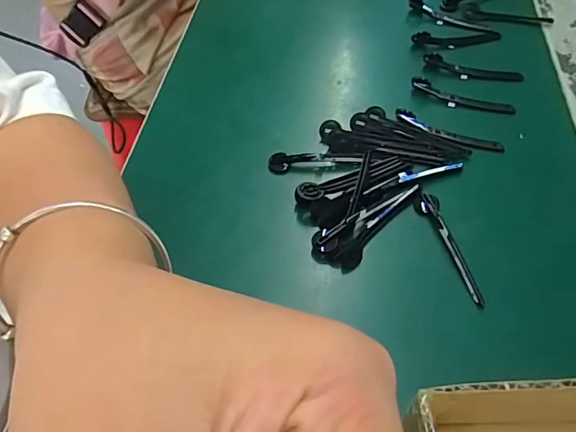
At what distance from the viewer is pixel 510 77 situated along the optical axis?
336 mm

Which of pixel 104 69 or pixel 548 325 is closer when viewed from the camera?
pixel 548 325

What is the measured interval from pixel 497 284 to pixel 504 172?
0.260 ft

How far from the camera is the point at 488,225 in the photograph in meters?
0.272

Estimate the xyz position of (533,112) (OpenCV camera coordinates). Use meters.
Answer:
(0.172, -0.072, 0.318)

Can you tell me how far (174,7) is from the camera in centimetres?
65.3

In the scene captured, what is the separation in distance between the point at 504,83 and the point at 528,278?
15.6cm

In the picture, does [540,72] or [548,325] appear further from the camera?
[540,72]

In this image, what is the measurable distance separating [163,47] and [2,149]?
494 mm

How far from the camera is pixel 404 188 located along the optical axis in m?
0.281

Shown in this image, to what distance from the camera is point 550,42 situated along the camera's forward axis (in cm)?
36.1

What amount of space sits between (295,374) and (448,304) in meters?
0.175

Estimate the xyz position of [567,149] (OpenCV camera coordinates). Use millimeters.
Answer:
(185, -44, 300)

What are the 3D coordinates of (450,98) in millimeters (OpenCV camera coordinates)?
(116, -84, 326)

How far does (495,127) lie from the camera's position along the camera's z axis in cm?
31.2

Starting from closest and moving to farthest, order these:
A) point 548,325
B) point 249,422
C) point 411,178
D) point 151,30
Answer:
point 249,422, point 548,325, point 411,178, point 151,30

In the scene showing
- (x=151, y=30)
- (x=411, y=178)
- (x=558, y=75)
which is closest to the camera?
(x=411, y=178)

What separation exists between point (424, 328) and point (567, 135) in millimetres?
173

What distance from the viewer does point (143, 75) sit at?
26.98 inches

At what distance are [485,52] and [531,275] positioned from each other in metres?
0.195

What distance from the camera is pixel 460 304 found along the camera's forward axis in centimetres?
24.7

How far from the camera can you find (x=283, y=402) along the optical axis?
0.094 m

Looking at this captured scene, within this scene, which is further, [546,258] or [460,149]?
[460,149]
